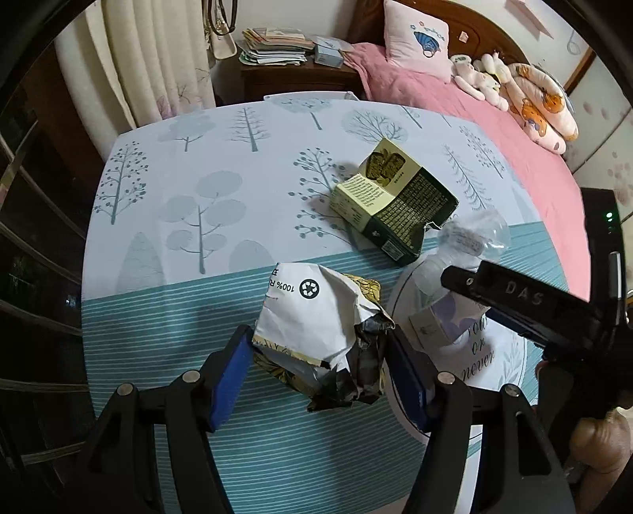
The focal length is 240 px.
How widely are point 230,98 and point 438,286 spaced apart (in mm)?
1172

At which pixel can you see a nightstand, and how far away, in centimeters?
(285,75), 68.8 centimeters

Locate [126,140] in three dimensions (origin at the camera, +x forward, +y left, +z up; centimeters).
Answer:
(21.5, 25.2, 16.8)

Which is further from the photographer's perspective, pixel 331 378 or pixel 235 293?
pixel 235 293

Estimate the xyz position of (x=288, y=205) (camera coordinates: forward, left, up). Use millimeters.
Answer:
(209, 25, 54)

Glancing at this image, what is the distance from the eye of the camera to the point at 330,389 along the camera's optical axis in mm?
98

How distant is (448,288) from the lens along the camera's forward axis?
16.1 centimetres

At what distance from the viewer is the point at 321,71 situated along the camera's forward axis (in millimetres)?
695

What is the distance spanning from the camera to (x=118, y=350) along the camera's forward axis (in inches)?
5.45

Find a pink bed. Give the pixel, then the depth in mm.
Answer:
(495, 131), 684 mm

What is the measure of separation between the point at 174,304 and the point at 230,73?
3.488 feet

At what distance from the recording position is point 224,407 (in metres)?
0.071

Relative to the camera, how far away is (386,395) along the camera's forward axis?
0.533ft

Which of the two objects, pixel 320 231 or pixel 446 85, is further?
pixel 446 85

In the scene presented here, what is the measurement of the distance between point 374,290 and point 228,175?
0.182m

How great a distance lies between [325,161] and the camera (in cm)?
23.7

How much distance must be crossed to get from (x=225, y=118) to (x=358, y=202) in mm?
205

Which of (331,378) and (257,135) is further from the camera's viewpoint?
(257,135)

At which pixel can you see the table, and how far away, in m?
[178,190], 0.198 m

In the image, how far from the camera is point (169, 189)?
0.197 metres
